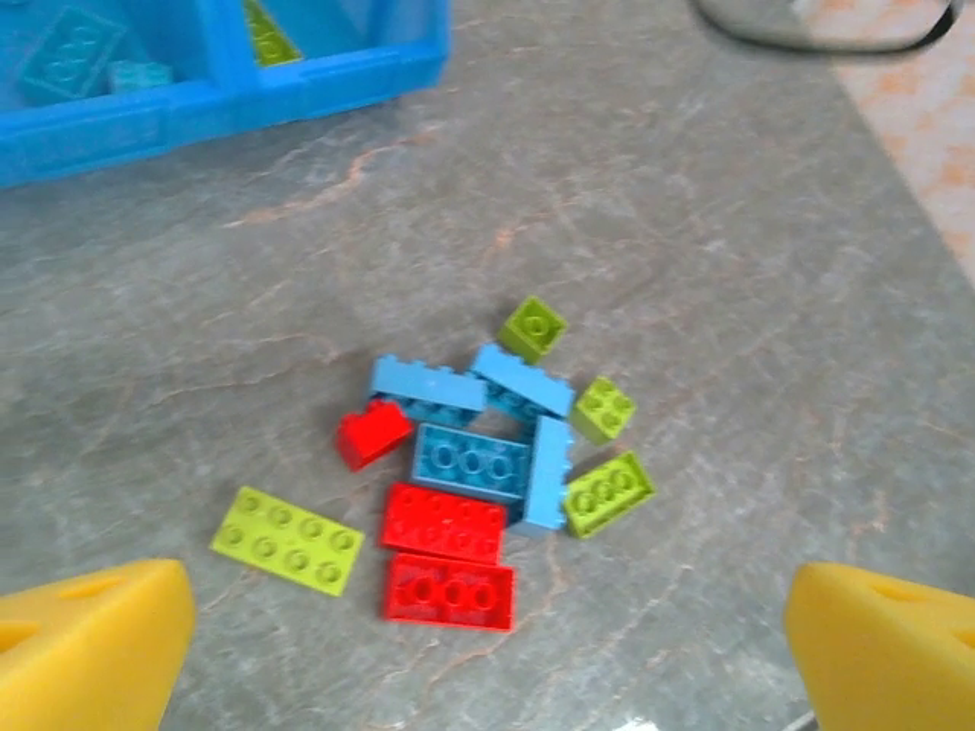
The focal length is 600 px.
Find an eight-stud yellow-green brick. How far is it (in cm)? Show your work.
Pixel: (290, 536)
Edge pixels: (224, 516), (352, 567)
Span in pixels = √((352 - 224)² + (567 - 516)²) = 138 px
True span ≈ 6.5 cm
Distance = focal length × true span / span in pixels = 600 × 6.5 / 138 = 28.3 cm
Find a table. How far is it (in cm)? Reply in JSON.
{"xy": [733, 198], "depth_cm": 55.5}
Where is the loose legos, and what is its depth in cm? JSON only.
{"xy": [474, 462], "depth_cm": 33.7}
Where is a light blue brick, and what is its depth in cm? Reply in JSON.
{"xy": [431, 390], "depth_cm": 33.0}
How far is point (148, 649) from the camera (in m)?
0.083
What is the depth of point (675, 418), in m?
0.425
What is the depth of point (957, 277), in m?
0.647
